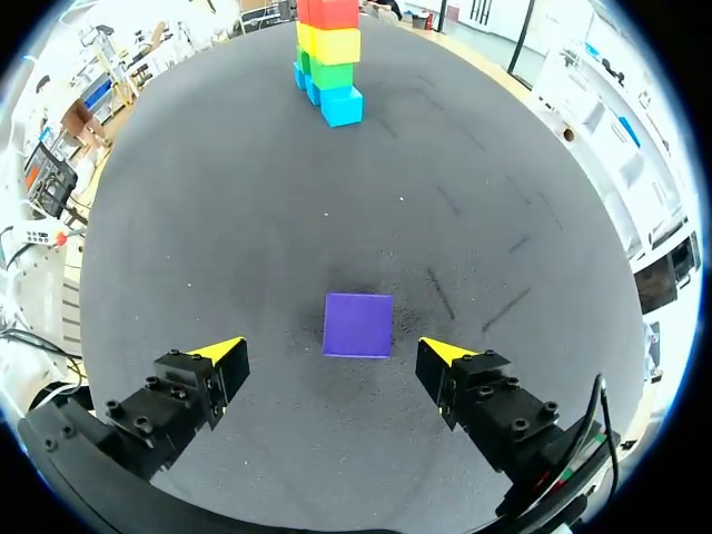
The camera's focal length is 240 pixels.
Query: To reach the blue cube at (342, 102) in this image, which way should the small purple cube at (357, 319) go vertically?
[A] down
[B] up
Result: B
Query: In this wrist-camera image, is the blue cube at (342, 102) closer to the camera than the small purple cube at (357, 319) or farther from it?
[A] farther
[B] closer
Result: A
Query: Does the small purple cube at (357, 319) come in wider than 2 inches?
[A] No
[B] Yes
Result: A
